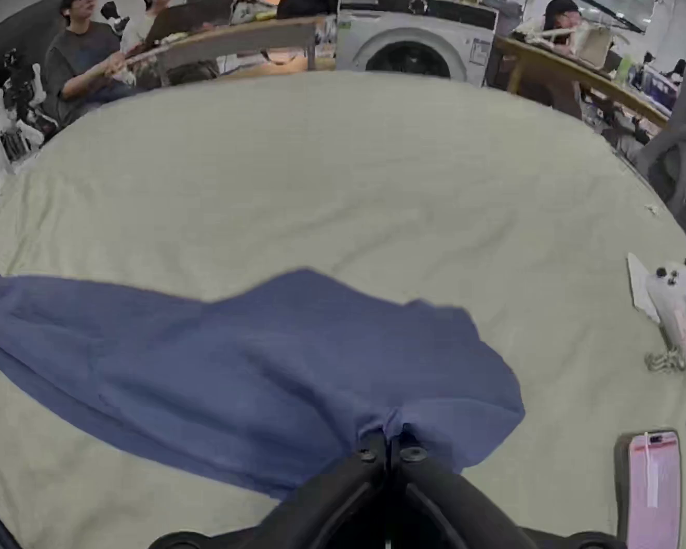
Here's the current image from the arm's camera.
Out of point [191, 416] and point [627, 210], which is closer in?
Going with point [191, 416].
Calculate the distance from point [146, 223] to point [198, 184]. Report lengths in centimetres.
Around 7.8 cm, point to point.
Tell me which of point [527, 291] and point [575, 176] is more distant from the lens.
Point [575, 176] is further away.
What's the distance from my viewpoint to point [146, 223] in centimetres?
About 29.1 cm from the camera.
